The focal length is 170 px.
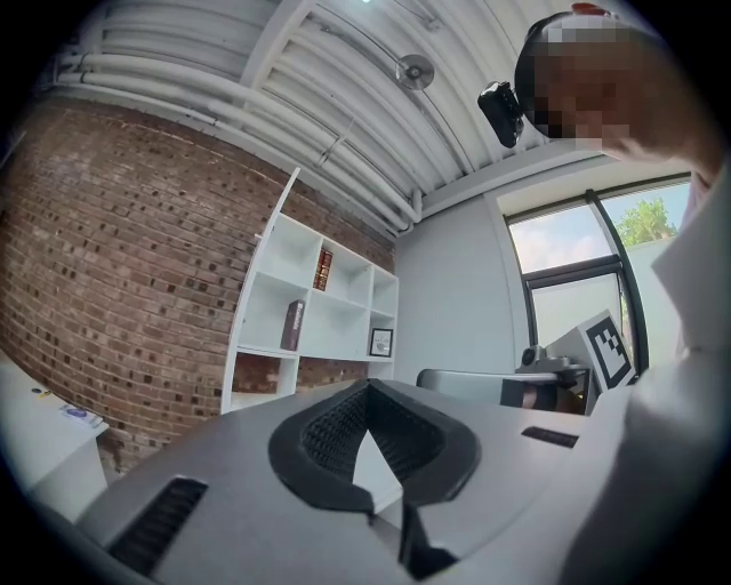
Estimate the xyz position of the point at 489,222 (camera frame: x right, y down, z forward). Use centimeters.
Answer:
(104.1, -59.4, 120.7)

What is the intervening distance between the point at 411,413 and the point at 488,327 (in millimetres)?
1300

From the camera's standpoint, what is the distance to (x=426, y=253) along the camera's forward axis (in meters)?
1.602

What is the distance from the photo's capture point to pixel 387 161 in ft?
4.435

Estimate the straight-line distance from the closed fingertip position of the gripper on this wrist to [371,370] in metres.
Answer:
1.344

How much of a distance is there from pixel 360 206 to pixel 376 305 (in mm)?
887

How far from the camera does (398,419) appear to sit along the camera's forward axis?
0.075 meters

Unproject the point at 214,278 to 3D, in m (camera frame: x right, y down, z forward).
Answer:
(-0.823, -0.080, 0.762)

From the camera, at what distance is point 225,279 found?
804 millimetres

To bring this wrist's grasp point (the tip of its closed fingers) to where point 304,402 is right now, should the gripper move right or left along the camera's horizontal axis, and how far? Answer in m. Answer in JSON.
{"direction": "left", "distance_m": 0.039}

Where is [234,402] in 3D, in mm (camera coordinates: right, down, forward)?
(-577, 487, 577)

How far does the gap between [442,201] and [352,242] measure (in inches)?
37.98

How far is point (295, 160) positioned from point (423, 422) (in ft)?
4.959

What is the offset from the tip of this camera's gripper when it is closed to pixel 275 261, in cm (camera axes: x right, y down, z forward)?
(-54.1, -24.3, 84.1)

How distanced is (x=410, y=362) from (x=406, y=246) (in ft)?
3.913

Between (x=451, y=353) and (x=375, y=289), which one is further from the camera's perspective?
(x=375, y=289)

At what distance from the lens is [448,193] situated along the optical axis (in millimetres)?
1440

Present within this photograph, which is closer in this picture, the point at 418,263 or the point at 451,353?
the point at 451,353

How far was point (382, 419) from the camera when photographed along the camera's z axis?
0.285 ft

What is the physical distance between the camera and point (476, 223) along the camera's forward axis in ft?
4.236

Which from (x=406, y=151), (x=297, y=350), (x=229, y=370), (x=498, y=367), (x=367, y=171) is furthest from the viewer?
(x=406, y=151)

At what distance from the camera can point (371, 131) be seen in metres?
1.091

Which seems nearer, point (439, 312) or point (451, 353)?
point (451, 353)

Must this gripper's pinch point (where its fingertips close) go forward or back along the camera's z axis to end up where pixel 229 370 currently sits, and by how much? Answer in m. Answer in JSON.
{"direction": "forward", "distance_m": 0.413}

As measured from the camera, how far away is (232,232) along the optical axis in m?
0.851

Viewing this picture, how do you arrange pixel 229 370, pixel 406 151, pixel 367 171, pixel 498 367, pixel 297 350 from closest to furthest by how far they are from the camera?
pixel 229 370
pixel 297 350
pixel 498 367
pixel 367 171
pixel 406 151

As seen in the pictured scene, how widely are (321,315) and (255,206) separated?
34.04 inches
